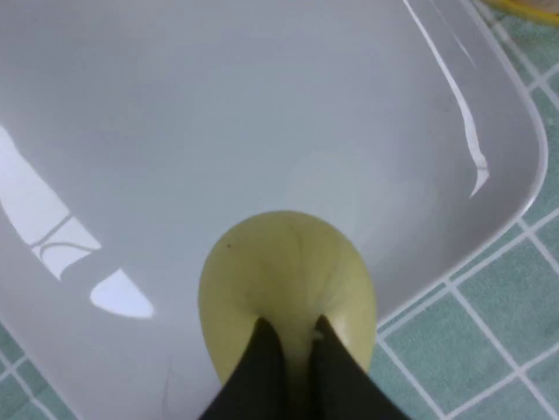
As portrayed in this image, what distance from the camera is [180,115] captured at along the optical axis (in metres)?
0.239

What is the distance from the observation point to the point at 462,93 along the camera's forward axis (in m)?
0.217

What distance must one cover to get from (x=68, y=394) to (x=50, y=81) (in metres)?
0.153

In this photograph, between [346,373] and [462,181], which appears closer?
[346,373]

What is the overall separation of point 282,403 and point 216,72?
0.178m

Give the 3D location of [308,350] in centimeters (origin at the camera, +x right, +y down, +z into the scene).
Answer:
(0.5, 2.6, 9.9)

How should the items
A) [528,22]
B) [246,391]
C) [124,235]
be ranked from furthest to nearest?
[124,235] → [528,22] → [246,391]

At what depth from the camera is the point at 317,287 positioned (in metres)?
0.108

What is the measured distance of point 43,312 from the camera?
0.258 m

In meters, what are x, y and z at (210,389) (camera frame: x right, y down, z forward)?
(-0.033, 0.086, 0.252)

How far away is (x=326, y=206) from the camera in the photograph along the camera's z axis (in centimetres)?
23.5

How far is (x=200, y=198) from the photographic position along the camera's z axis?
243 millimetres

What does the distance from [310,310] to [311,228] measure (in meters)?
0.021

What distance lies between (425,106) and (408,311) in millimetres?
91

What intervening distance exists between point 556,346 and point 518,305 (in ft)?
0.081

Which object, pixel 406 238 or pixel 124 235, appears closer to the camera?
pixel 406 238

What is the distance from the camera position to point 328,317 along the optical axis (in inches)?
4.28

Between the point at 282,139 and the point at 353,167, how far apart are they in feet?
0.110

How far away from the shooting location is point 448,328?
0.240 metres

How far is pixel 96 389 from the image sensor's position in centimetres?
26.1

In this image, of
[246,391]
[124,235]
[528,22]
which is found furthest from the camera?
[124,235]

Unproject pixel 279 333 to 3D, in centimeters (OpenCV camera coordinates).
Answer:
(0.0, 2.5, 10.4)
